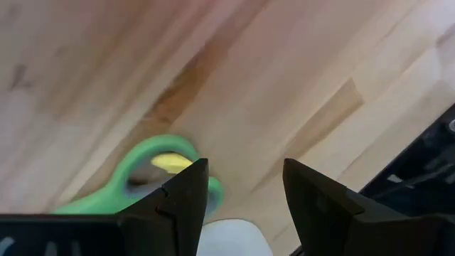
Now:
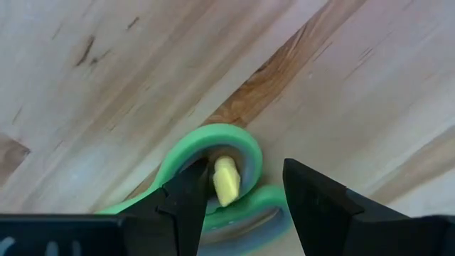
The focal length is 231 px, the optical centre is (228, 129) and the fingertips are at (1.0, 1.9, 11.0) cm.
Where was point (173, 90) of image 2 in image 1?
[105, 102]
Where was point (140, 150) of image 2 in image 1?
[84, 153]
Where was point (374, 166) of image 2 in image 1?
[276, 140]
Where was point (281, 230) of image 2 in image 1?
[214, 209]
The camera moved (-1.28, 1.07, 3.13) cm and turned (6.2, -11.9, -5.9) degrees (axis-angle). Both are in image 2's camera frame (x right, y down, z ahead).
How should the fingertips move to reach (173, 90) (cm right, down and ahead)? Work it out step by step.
Same point in image 1: (105, 102)
Lens distortion: small
With the camera's turn undone = (105, 102) rotated by (-6.2, 11.9, 5.9) degrees = (164, 119)
Shift in y = 119 - 90 = 29 px
Pixels from centre = 119 - 129 = -10 px
Depth = (focal length · move down - pixels from centre · move ahead) / shift = (231 · 1.07 - (-10) · 3.13) / 29 = (247.17 - (-31.3)) / 29 = 278.47 / 29 = 9.6 cm
Right of the camera = (x - centre x) · depth / focal length = (173 - 228) · 9.6 / 231 = -2.3 cm
Down from the camera = (y - centre y) · depth / focal length = (90 - 129) · 9.6 / 231 = -1.6 cm
From the fingertips = (right, down, depth) - fingertips = (-2.3, -1.6, 9.6) - (1.0, 1.9, 11.0) = (-3.3, -3.5, -1.4) cm
Between the fingers? no
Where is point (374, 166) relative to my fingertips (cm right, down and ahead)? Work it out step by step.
Same point in image 1: (276, 140)
Lens distortion: small
With the camera's turn undone = (276, 140) rotated by (-6.2, 11.9, 5.9) degrees = (327, 175)
Shift in x = 327 - 374 = -47 px
Pixels from centre = 327 - 228 = 99 px
Depth = (focal length · move right - pixels from centre · move ahead) / shift = (231 · (-1.28) - 99 · 3.13) / (-47) = (-295.68 - 309.87) / (-47) = -605.55 / (-47) = 12.9 cm
Right of the camera = (x - centre x) · depth / focal length = (374 - 228) · 12.9 / 231 = 8.2 cm
Down from the camera = (y - centre y) · depth / focal length = (166 - 129) · 12.9 / 231 = 2.1 cm
From the fingertips = (right, down, depth) - fingertips = (8.2, 2.1, 12.9) - (1.0, 1.9, 11.0) = (7.2, 0.2, 1.9) cm
Between the fingers? no
